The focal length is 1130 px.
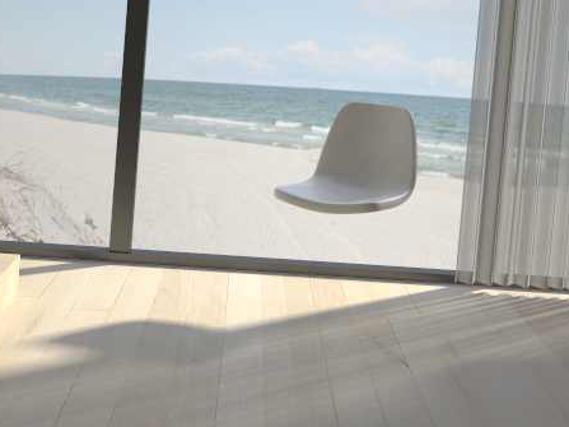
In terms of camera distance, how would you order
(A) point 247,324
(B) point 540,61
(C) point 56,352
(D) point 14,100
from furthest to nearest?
(D) point 14,100 → (B) point 540,61 → (A) point 247,324 → (C) point 56,352

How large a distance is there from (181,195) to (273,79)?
6.18ft

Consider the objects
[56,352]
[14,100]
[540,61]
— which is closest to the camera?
[56,352]

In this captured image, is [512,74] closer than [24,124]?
Yes

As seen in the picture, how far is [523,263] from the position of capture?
415 cm

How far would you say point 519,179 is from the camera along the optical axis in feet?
13.5

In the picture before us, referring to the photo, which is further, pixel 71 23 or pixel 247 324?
pixel 71 23

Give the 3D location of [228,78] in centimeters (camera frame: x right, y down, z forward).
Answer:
(-71, -172, 1432)

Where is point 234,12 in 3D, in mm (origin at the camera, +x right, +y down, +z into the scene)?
(-635, -2551, 14189)

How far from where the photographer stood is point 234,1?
46.5 feet

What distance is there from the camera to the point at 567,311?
3.97 metres

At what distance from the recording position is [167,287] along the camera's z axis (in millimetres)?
3902

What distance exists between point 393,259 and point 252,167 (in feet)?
7.12

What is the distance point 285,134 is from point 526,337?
36.0 ft

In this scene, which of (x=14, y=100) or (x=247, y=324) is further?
(x=14, y=100)

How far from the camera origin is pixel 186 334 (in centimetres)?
336

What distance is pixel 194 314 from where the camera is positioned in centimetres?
359

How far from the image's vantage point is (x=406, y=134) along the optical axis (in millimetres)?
3790

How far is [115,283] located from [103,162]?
10609 millimetres

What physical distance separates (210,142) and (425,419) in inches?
466

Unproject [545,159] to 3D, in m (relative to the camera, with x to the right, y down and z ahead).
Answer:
(0.96, -0.20, 4.11)

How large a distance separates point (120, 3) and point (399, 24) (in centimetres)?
352

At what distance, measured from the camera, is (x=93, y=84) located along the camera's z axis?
14133mm
